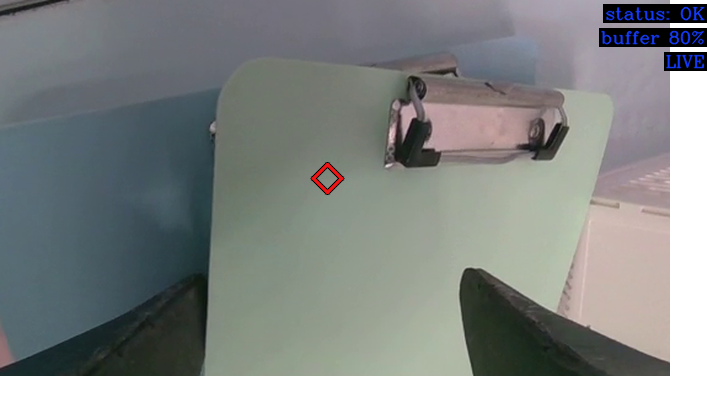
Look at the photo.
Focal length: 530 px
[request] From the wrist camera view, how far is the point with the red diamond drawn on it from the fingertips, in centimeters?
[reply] approx. 2.9 centimetres
